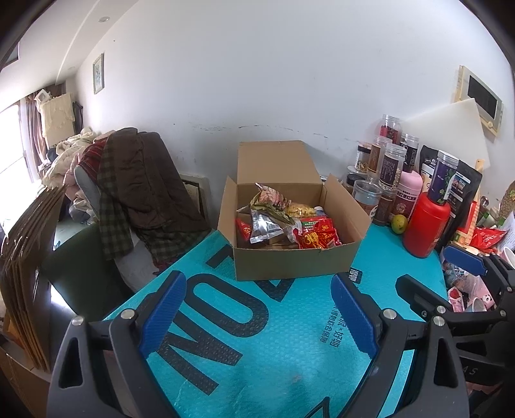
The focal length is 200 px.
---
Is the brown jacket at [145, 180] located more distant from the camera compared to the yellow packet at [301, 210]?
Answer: Yes
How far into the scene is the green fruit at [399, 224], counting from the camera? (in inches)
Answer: 17.5 inches
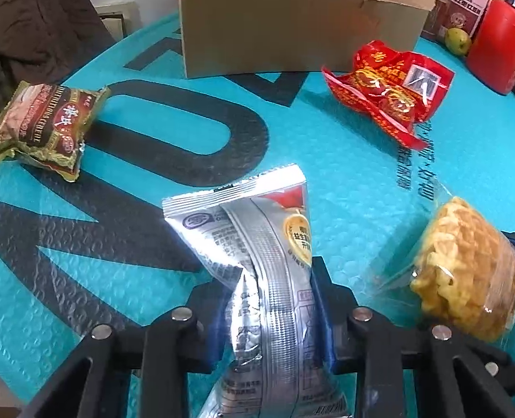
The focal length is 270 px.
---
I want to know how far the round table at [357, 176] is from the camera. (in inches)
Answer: 6.5 inches
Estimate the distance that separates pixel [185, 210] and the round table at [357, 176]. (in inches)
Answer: 4.4 inches
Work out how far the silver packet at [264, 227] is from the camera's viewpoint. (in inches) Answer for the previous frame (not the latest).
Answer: 15.5 inches
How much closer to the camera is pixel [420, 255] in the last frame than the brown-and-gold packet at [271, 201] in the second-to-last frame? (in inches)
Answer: 10.7 inches
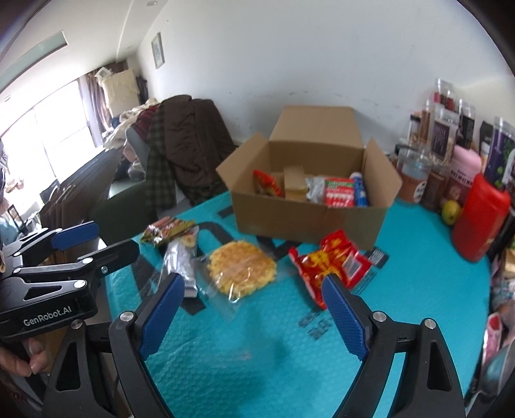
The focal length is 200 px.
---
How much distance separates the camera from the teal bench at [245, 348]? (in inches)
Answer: 7.7 inches
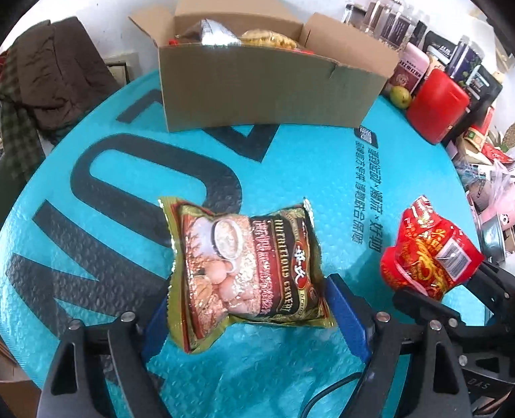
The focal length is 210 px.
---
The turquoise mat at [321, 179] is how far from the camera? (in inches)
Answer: 6.8 inches
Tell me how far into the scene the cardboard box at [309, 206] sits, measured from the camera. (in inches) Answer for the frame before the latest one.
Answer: 9.9 inches
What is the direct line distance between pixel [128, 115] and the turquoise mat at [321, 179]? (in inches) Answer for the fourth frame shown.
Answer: 8.4 inches
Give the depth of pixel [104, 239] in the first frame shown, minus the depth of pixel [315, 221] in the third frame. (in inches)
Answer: 11.8 inches
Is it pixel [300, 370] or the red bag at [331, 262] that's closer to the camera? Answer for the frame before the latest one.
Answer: Pixel [300, 370]
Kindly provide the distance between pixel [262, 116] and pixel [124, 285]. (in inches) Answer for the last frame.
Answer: 7.2 inches
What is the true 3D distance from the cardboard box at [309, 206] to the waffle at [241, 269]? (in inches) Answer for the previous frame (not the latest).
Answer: 4.7 inches
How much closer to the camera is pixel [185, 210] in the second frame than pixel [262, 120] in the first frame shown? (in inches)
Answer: 23.0 inches
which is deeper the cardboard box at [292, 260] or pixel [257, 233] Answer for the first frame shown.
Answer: Pixel [257, 233]
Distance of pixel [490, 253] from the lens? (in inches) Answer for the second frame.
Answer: 3.9 inches
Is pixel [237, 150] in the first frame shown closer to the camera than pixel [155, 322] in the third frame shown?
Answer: No
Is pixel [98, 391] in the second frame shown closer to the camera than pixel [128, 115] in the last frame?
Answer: Yes
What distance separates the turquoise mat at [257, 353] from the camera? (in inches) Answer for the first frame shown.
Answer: 9.5 inches
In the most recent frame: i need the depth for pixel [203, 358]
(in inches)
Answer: 3.7 inches
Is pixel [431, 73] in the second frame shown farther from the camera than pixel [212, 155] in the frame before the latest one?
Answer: No
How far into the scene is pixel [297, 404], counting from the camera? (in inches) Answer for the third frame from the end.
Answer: 3.1 inches
